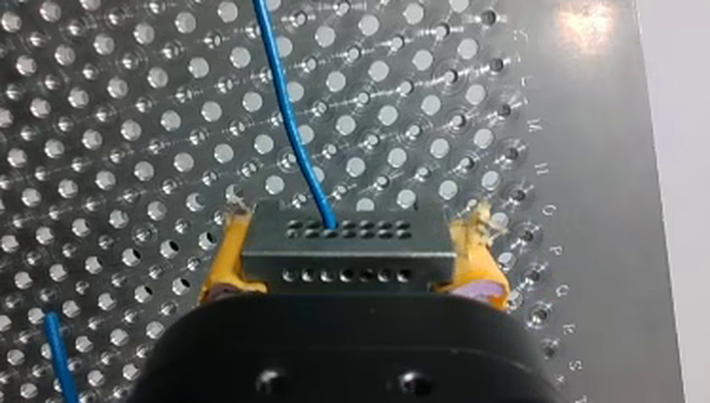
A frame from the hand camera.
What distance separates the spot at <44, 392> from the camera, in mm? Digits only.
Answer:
306
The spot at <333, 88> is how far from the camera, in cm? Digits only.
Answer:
26.1
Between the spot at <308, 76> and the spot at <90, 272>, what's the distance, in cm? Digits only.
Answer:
15.0
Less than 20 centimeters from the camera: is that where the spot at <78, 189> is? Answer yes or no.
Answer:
no
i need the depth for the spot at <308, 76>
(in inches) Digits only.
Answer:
10.3
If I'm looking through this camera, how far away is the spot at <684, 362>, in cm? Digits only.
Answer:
28.9
